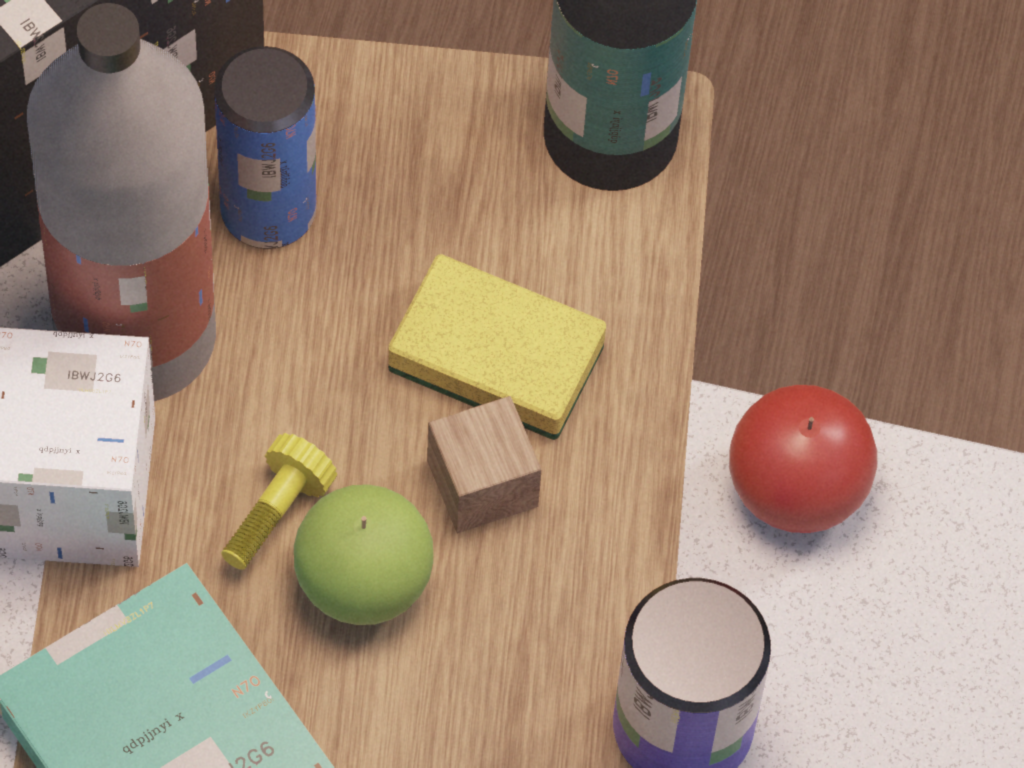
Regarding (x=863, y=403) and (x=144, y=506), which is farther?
(x=863, y=403)

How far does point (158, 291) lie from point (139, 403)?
0.059m

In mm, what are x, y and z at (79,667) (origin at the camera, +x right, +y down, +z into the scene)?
(-224, 147, 2253)

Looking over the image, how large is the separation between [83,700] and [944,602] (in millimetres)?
459

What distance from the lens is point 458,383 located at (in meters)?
2.340

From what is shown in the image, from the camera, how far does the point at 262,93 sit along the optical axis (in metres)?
2.287

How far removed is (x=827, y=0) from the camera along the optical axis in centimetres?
329.7

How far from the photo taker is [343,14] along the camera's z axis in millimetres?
3277

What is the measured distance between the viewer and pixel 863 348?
3.161 meters

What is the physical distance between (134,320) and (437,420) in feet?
0.556

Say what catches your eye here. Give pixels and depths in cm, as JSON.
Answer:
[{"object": "block", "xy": [483, 464], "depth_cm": 228.9}]

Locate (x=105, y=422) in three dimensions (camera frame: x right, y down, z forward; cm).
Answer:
(-20.9, 2.0, 224.0)

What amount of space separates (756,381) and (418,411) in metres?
0.823

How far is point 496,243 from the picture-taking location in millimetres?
2404

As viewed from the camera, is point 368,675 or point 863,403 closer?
point 368,675

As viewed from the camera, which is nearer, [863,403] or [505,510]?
[505,510]

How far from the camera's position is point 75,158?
2138mm

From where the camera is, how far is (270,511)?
2295 mm
